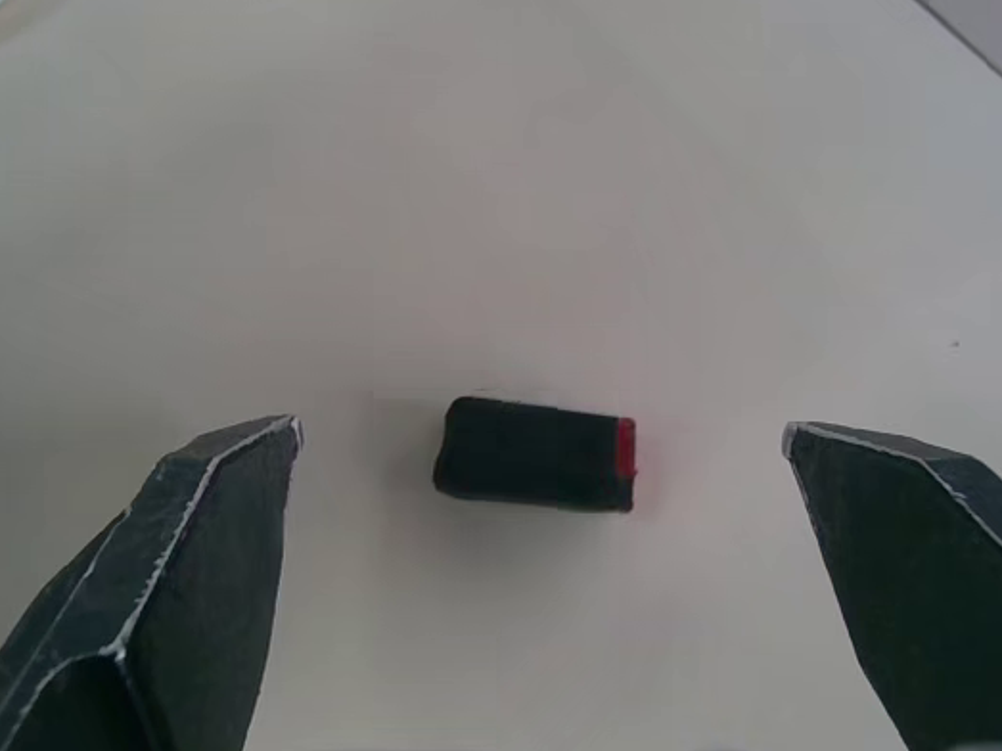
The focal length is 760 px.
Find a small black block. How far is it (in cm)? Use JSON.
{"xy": [535, 455], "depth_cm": 12.5}
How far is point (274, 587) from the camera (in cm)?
9.0
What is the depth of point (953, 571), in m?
0.069
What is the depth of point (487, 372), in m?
0.137
